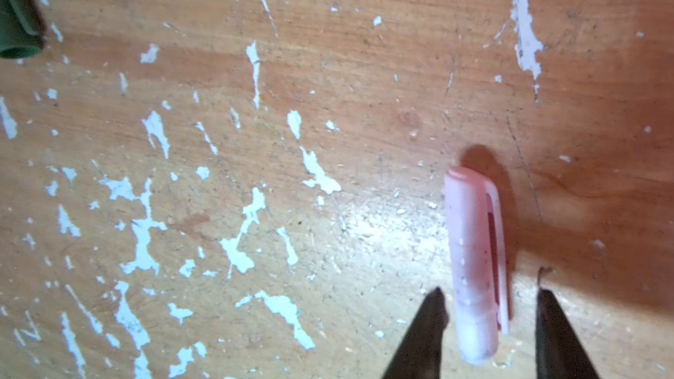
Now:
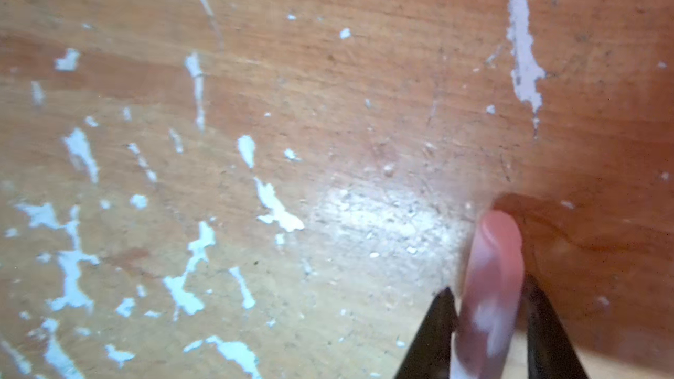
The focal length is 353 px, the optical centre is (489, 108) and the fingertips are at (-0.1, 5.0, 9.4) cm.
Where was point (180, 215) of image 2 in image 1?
[236, 183]
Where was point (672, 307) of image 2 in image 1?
[659, 247]
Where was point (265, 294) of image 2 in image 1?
[307, 251]
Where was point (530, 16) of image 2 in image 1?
out of view
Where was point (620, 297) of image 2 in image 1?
[613, 240]
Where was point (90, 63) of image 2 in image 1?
[167, 56]
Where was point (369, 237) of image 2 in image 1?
[396, 195]
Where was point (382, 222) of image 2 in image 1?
[408, 182]
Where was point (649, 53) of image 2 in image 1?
[628, 25]
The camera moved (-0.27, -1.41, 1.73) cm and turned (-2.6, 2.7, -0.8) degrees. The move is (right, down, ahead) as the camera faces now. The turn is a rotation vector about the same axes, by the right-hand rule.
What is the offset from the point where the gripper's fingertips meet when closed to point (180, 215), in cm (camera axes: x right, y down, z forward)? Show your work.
Same point in image 1: (236, 183)
Lens distortion: small
With the camera's turn undone = (236, 183) rotated by (2.6, -2.7, 0.8) degrees = (211, 165)
Shift in y = 165 - 215 = -50 px
Pixels from centre = 165 - 108 = 57 px
Depth = (focal length * move down - pixels from centre * move ahead) / shift = (353 * (-1.41) - 57 * 1.73) / (-50) = (-497.73 - 98.61) / (-50) = -596.34 / (-50) = 11.9 cm
Right of the camera ~ -10.5 cm
Down from the camera ~ 3.4 cm
Offset = (right, down, depth) - fingertips = (-10.5, 3.4, 11.9) - (-0.1, 5.0, 9.4) = (-10.4, -1.6, 2.5) cm
Would the fingertips close on that exact spot? no
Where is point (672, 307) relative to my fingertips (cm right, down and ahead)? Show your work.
Same point in image 1: (659, 247)
Lens distortion: small
With the camera's turn undone = (659, 247) rotated by (2.6, -2.7, 0.8) degrees = (635, 228)
Shift in y = 228 - 307 = -79 px
Pixels from centre = 228 - 108 = 120 px
Depth = (focal length * move down - pixels from centre * move ahead) / shift = (353 * (-1.41) - 120 * 1.73) / (-79) = (-497.73 - 207.6) / (-79) = -705.33 / (-79) = 8.9 cm
Right of the camera ~ 4.6 cm
Down from the camera ~ 4.7 cm
Offset = (right, down, depth) - fingertips = (4.6, 4.7, 8.9) - (-0.1, 5.0, 9.4) = (4.7, -0.3, -0.5) cm
Would the fingertips close on that exact spot? maybe
